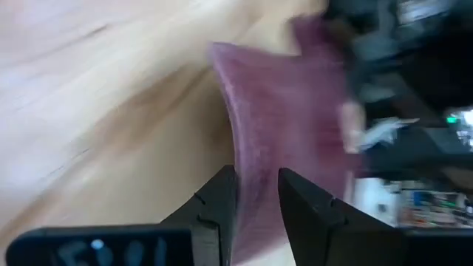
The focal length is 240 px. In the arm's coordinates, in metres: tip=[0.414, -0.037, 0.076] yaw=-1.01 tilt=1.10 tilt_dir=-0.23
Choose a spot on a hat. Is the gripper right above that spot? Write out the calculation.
Hat: pixel (287, 126)
Spot straight below the gripper: (168, 186)
Offset right in the picture ~ 0.034 m
Offset up in the picture ~ 0.035 m
Picture right, in the arm's axes = (cos(yaw), sin(yaw)) = (cos(-1.01), sin(-1.01)) = (0.532, -0.847)
Picture up, in the arm's axes = (-sin(yaw), cos(yaw)) = (0.847, 0.532)
Move = offset right * picture right + offset up * picture up = 0.034 * (0.532, -0.847) + 0.035 * (0.847, 0.532) = (0.048, -0.010) m
New position = tip + move = (0.414, -0.037) + (0.048, -0.010) = (0.462, -0.047) m
Distance to move = sqrt(0.048**2 + (-0.010)**2) = 0.049 m
Lined up (within 0.02 m)? 0.049 >= 0.02, so no
